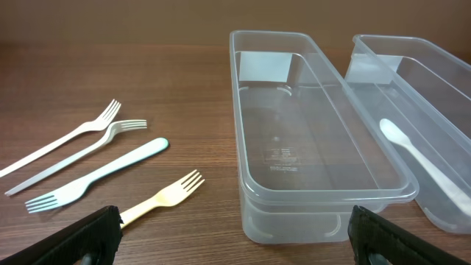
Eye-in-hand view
Operator: Where would you grab the container near (321, 165), its right or left side, to pull it in toward the middle of the image?
a. right b. left
Robot: b
Operator: Suppose another picture is butted against this photo's right edge. Is the container near (321, 165) nearer that shared border than the opposite edge?
a. yes b. no
Robot: a
